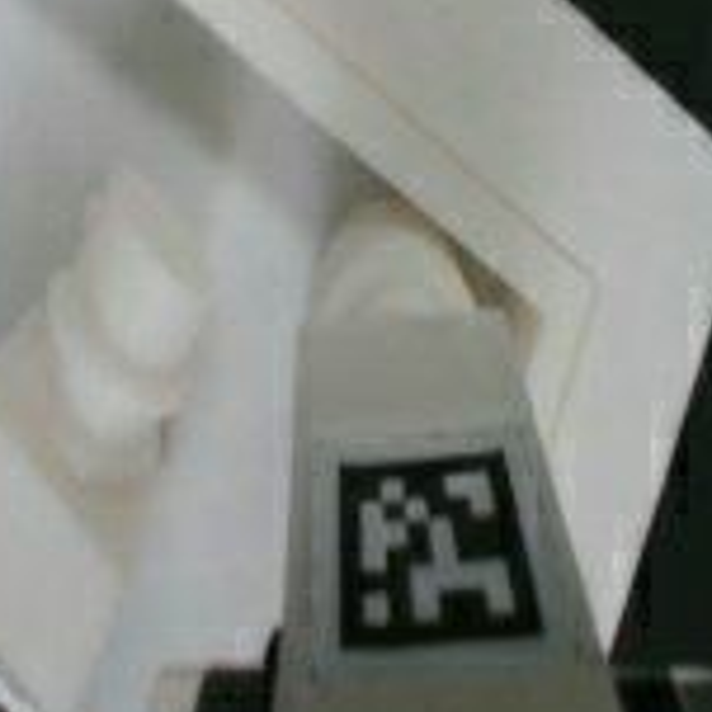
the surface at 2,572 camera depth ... 12 cm
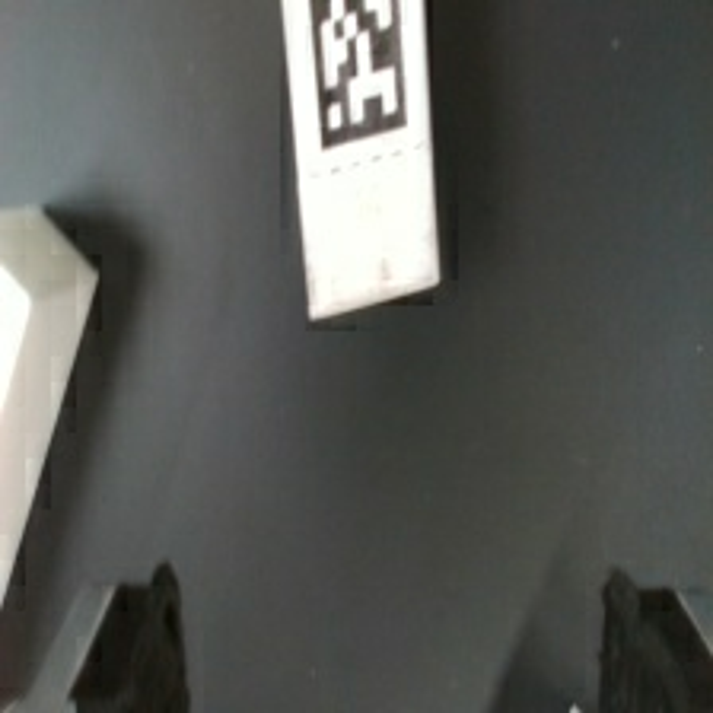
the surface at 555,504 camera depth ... 15 cm
